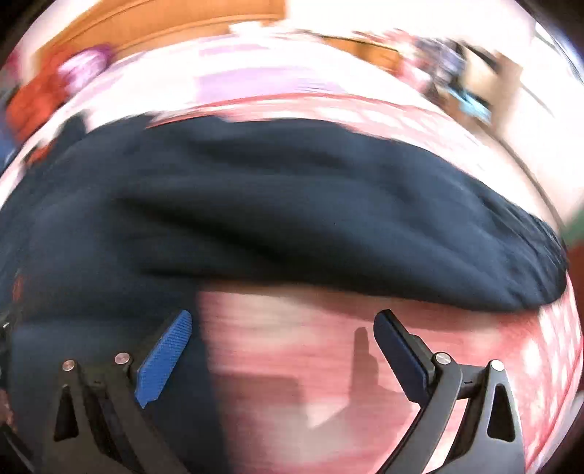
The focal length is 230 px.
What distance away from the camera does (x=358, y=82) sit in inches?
12.59

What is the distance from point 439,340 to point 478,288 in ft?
0.136

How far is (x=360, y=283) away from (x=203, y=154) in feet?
0.419

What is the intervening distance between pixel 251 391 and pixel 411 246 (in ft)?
0.358

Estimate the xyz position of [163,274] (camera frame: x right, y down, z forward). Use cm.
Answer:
(-6.9, 1.6, 11.1)

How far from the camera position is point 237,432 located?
76 mm

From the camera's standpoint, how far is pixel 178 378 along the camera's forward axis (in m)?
0.086

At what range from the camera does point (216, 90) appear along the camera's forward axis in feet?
0.819

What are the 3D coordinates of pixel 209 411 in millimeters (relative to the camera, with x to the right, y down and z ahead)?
(-38, 79, 80)

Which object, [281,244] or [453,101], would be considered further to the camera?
[453,101]

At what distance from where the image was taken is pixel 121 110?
9.35 inches

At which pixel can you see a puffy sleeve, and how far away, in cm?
[292,218], 10.7 cm

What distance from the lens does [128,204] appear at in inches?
4.65

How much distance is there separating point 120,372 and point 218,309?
0.061m

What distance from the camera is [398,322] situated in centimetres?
8.7

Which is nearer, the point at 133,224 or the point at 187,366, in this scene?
the point at 187,366

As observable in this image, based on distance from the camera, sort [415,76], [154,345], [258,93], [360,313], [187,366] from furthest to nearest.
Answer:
[415,76], [258,93], [360,313], [187,366], [154,345]

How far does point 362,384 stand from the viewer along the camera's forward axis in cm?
9.2
